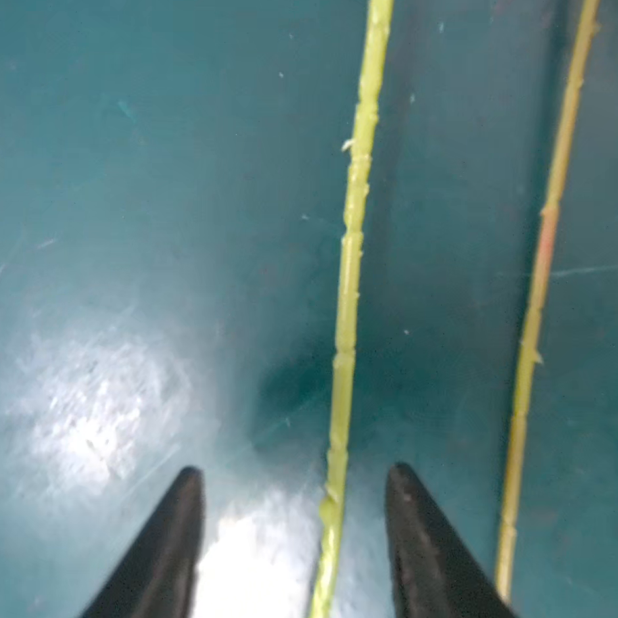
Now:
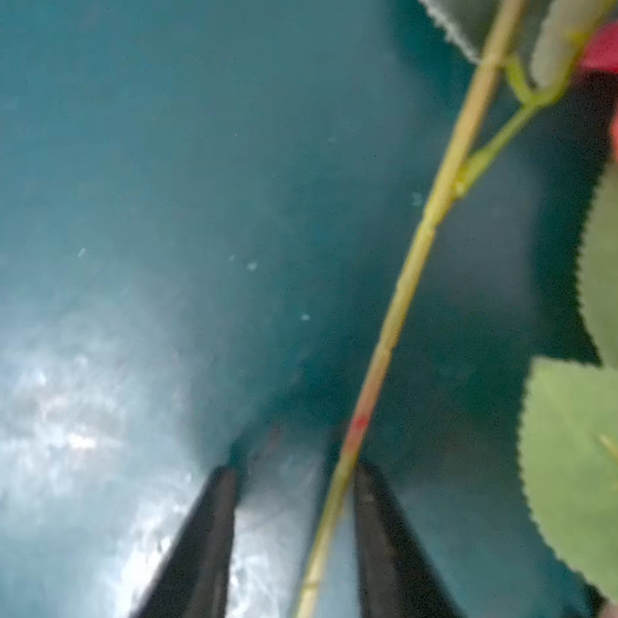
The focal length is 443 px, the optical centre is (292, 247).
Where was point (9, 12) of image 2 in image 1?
out of view
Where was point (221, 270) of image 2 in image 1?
out of view
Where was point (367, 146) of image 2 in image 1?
out of view
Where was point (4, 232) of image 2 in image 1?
out of view
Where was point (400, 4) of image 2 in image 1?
out of view
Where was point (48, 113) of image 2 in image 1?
out of view
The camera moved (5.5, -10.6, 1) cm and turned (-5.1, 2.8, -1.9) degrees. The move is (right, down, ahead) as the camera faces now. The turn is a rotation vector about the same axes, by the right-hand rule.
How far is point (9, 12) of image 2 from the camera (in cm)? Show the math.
In image 1: out of view, so can't triangulate
Estimated depth: about 8.8 cm
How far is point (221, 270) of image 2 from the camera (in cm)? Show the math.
In image 1: out of view, so can't triangulate
Estimated depth: about 9.4 cm
